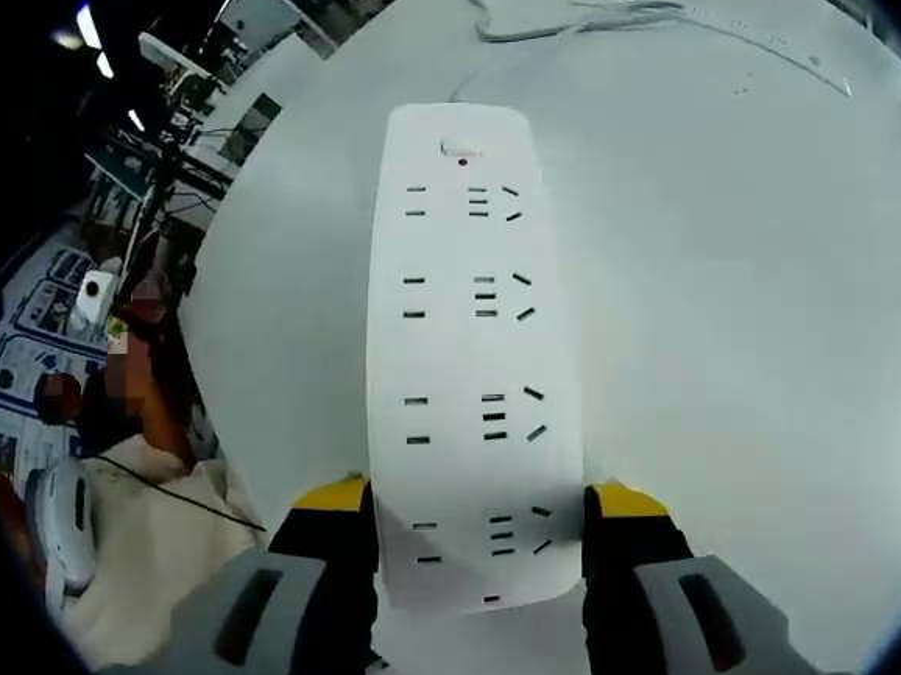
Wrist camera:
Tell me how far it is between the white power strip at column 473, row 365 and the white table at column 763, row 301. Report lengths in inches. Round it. 5 inches
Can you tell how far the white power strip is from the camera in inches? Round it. 4 inches
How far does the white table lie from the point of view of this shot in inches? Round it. 4 inches
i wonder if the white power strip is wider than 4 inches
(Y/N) N
